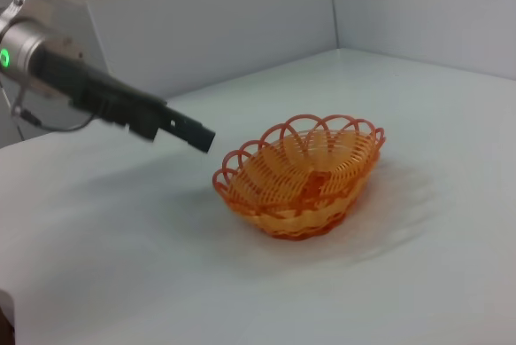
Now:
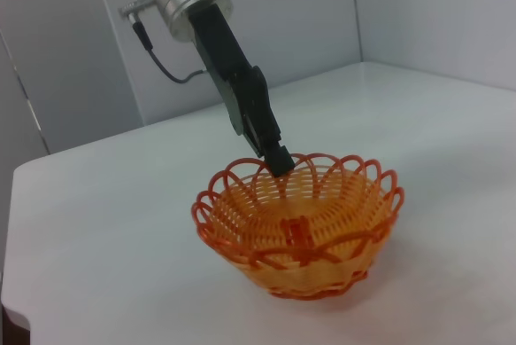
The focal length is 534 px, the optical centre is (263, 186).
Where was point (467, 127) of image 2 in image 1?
[440, 108]
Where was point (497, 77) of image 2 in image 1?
[469, 61]
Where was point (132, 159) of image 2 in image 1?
[110, 143]
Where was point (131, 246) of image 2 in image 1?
[113, 225]
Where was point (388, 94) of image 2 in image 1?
[363, 78]
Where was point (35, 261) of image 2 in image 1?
[16, 241]
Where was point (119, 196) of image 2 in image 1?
[98, 178]
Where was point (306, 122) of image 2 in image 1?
[284, 106]
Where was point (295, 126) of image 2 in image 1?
[273, 109]
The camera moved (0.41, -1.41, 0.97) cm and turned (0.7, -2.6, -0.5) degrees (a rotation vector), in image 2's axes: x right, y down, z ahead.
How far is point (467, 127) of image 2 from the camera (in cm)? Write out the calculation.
In image 1: (440, 108)
Lens distortion: small
Corrected for the turn = (440, 108) rotated by (-0.7, 2.6, 0.5) degrees = (468, 115)
Shift in y = 115 - 127 = -12 px
Pixels from centre = 115 - 186 = -71 px
Depth = (focal length · move down - pixels from centre · move ahead) / shift = (534 · (-1.41) - (-71) · 0.97) / (-12) = (-752.94 - (-68.87)) / (-12) = -684.07 / (-12) = 57.0 cm
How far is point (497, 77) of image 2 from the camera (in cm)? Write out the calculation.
In image 1: (469, 61)
Lens distortion: small
Corrected for the turn = (469, 61) rotated by (-0.7, 2.6, 0.5) degrees = (498, 68)
Shift in y = 68 - 77 = -9 px, too small to triangulate
Depth ≈ 66.5 cm
